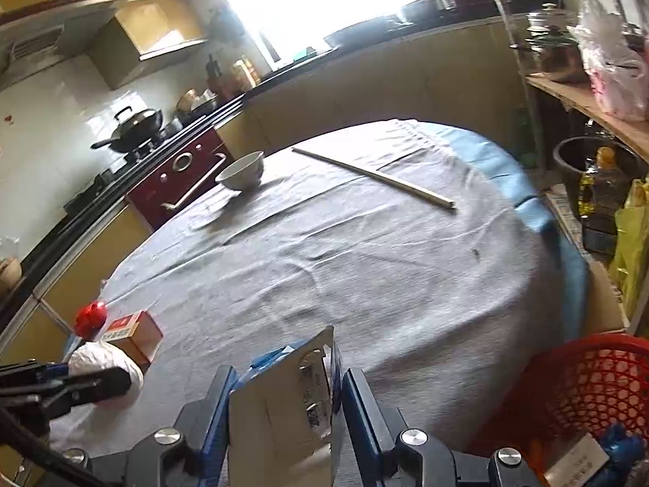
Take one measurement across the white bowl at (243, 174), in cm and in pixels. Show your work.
Actual span ≈ 9.5 cm
Edge pixels: (225, 186), (263, 162)
Span in the image = √((263 - 225)² + (186 - 162)²) = 45 px
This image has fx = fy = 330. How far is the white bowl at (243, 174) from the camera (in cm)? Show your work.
Depth = focal length × actual span / span in the image = 330 × 9.5 / 45 = 69.7 cm
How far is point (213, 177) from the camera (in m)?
1.241
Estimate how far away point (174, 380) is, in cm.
33.8
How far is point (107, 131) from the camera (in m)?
1.427
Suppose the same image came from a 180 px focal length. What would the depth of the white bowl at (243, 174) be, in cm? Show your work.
Depth = focal length × actual span / span in the image = 180 × 9.5 / 45 = 38.0 cm
